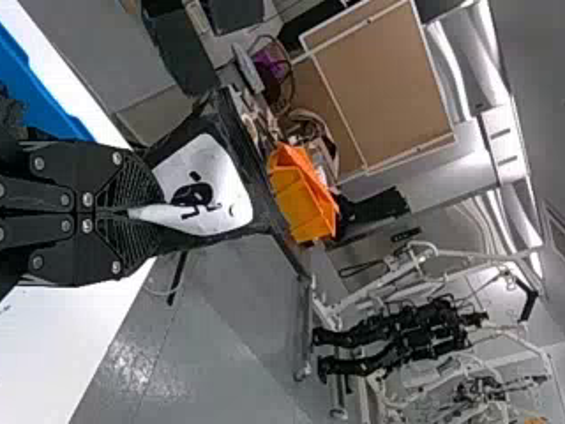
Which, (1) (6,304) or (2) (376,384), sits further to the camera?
(2) (376,384)

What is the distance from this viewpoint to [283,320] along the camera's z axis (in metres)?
3.018

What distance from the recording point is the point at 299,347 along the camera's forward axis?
10.167 ft

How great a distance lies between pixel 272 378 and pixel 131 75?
212.7 cm

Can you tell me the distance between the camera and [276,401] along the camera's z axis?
244.3 cm

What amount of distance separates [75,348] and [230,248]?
2.207m

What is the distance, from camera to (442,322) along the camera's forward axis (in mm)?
2815

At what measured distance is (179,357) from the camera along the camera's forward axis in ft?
5.850

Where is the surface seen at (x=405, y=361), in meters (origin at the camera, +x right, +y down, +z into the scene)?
(0.950, 1.157, 2.961)

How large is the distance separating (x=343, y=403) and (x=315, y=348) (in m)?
0.492

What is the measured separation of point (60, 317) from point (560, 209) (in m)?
5.018

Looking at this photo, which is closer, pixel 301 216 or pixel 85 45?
pixel 301 216

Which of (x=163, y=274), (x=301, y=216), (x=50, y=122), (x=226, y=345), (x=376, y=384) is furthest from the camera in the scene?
(x=376, y=384)

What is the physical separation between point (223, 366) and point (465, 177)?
3914 millimetres

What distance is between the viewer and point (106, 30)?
2263 mm

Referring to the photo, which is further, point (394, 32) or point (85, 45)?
point (394, 32)

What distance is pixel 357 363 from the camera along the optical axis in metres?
3.066

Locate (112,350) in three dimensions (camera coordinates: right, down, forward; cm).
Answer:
(-65.0, 53.0, 145.6)

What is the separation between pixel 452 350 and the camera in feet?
9.606

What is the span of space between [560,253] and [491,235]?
77.3 centimetres

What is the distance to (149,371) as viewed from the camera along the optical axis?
158.0 centimetres

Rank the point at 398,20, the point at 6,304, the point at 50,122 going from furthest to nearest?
the point at 398,20 > the point at 50,122 > the point at 6,304

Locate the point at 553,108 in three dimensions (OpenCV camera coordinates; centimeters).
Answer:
(247.8, -94.6, 347.0)
